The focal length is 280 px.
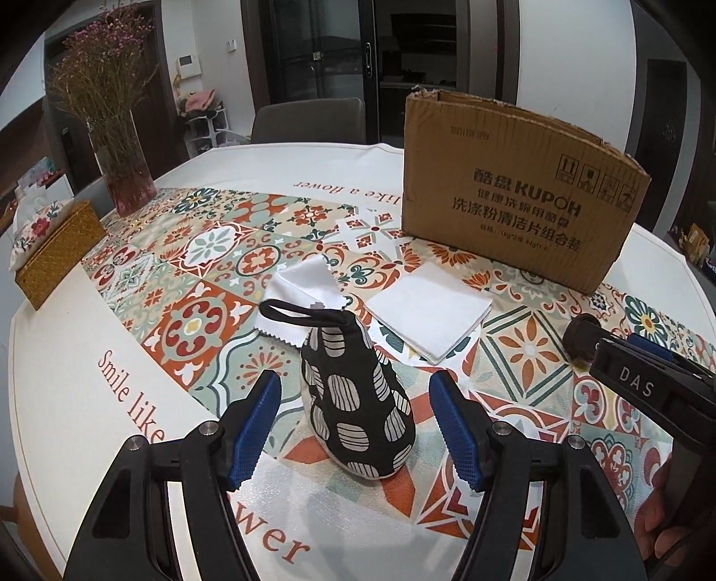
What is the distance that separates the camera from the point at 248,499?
0.126 m

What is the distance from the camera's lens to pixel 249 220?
0.341m

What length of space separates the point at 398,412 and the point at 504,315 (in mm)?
140

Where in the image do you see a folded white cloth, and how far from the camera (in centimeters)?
(429, 308), 21.5 centimeters

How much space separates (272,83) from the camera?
132.4 cm

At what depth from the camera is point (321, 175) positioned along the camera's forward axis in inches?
17.09

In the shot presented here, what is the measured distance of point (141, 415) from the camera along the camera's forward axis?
0.525 feet

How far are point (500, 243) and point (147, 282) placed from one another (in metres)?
0.405

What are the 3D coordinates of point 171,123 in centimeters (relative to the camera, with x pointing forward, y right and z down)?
(133.4, -133.3, -131.5)

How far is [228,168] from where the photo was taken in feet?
1.769

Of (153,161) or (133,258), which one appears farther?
(153,161)

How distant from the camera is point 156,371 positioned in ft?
0.619

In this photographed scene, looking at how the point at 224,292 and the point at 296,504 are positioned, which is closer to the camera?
the point at 296,504

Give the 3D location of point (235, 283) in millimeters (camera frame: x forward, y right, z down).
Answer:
(256, -119, -20)

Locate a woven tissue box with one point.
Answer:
(53, 250)

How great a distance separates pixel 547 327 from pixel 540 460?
0.177 m

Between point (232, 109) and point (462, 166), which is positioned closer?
point (462, 166)

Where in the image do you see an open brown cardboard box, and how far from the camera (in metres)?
(514, 191), 0.194 metres

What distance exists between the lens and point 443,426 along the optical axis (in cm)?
9.7

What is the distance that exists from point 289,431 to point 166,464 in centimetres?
10.6
